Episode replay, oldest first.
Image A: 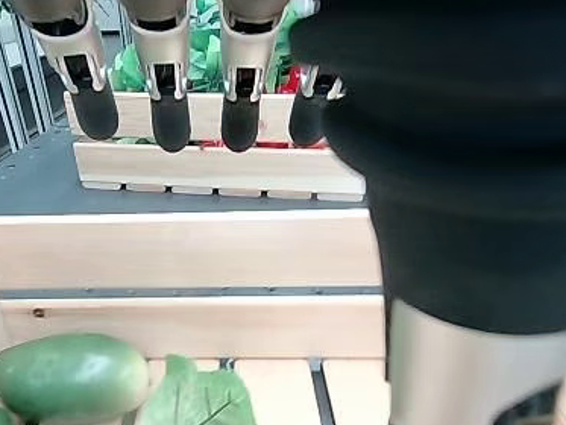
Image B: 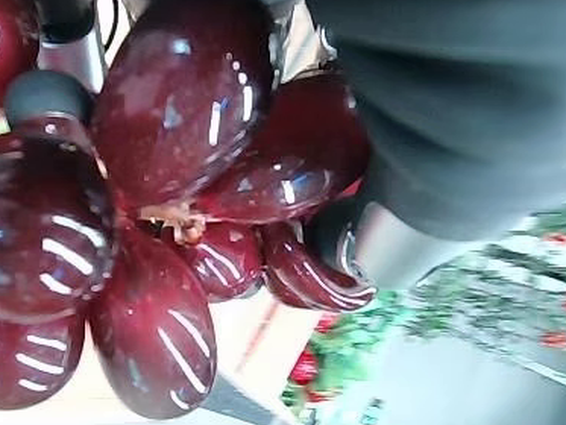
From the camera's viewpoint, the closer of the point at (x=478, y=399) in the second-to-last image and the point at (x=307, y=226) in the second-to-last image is the point at (x=478, y=399) in the second-to-last image.
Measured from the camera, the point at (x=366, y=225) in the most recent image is 9.0 cm away.
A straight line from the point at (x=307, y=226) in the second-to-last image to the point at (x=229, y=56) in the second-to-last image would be 18.0 cm long.
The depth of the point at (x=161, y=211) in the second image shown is 9.0 cm.
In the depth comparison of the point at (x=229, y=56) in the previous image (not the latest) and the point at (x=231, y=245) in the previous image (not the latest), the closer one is the point at (x=229, y=56) in the previous image (not the latest).
